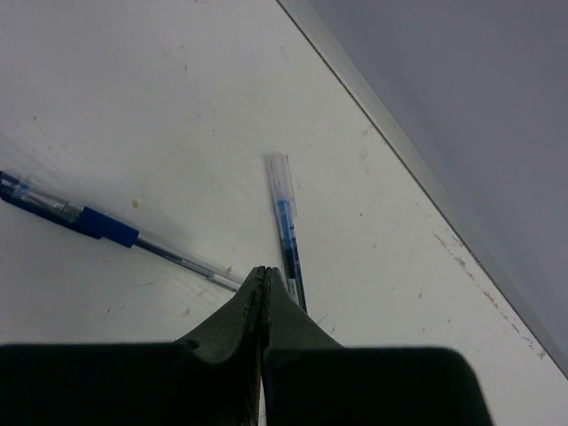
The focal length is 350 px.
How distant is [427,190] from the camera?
0.314 m

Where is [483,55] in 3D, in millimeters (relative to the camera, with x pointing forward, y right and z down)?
(213, 121, -100)

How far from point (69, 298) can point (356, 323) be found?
0.198 m

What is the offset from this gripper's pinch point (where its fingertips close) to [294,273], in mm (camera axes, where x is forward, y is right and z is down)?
(88, 11, 15)

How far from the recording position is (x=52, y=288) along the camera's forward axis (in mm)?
170

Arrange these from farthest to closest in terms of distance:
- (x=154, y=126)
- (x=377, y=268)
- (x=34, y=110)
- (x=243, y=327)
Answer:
(x=377, y=268) > (x=154, y=126) > (x=34, y=110) > (x=243, y=327)

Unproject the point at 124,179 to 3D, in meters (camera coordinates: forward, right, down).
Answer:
(0.185, -0.088, -0.019)

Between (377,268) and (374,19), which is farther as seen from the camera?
(377,268)

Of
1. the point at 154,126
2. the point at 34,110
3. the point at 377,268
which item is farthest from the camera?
the point at 377,268

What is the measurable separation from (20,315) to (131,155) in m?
0.094

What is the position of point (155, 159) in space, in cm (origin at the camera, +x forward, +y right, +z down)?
(19.2, -7.5, -3.1)

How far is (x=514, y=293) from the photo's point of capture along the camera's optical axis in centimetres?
40.4

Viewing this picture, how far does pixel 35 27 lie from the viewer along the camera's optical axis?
0.535ft

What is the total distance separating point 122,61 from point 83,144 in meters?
0.049

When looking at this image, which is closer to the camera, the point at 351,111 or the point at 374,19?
the point at 374,19

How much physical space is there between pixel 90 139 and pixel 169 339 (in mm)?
118

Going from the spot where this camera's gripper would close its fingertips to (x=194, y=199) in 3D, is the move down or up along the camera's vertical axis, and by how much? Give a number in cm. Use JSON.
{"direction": "up", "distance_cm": 3.4}

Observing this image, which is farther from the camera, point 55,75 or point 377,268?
point 377,268

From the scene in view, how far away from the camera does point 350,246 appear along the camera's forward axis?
10.52 inches

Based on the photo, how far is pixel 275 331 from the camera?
80 millimetres

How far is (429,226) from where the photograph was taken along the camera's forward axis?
1.033 ft

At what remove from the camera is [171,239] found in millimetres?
199

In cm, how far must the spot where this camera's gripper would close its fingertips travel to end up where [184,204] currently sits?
8.1

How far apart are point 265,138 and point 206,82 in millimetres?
49

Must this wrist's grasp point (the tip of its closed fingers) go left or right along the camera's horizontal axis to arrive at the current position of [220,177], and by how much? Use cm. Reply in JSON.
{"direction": "left", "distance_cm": 3.4}

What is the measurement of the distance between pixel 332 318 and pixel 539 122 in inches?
7.77

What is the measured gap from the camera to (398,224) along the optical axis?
294mm
